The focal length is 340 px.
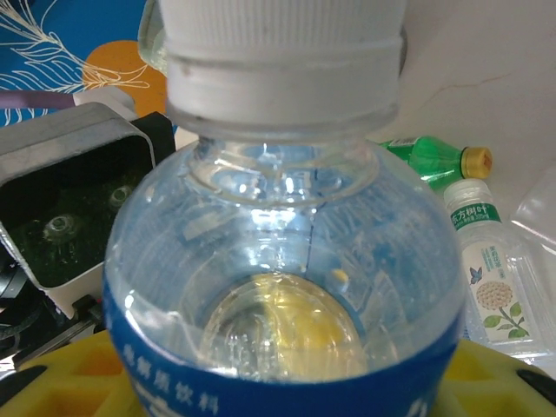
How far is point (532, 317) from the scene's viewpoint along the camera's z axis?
9.46 inches

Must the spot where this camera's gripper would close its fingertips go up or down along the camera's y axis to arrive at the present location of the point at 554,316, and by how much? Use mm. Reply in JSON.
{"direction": "down", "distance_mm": 49}

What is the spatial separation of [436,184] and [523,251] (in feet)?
0.335

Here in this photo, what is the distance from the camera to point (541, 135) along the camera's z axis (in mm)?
319

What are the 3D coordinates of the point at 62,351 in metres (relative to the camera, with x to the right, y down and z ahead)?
(-0.043, 0.029, 0.069)

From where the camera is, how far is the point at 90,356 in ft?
0.225

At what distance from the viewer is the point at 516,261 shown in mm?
264

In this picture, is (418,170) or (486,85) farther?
(486,85)

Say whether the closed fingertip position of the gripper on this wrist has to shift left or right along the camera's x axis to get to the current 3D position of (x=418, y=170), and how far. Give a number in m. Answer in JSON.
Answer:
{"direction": "right", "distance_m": 0.143}

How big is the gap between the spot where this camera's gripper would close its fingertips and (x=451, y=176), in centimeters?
30.5

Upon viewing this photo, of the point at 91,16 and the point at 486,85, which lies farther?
the point at 91,16

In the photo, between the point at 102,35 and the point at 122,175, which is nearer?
the point at 122,175

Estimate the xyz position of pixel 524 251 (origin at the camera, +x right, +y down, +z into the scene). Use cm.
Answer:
(19.9, 3.5, 27.1)

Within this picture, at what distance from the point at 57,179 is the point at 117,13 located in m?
0.640

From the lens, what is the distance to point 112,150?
94 millimetres

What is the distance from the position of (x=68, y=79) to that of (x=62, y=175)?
0.605 m

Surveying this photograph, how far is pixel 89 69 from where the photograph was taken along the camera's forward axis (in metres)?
0.588

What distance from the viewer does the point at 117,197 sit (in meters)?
0.104

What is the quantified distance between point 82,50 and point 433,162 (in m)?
0.584

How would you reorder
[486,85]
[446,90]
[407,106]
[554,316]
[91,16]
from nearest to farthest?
[554,316] → [486,85] → [446,90] → [407,106] → [91,16]

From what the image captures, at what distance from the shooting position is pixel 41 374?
0.200 ft

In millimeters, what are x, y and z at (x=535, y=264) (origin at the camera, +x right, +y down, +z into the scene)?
(209, 45, 272)

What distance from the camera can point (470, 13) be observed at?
414 mm

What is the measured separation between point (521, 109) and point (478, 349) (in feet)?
1.184

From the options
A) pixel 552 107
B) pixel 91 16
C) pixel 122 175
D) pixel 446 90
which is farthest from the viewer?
pixel 91 16

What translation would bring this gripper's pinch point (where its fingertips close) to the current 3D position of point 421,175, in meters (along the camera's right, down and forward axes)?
(0.147, -0.068, 0.252)

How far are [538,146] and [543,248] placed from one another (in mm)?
110
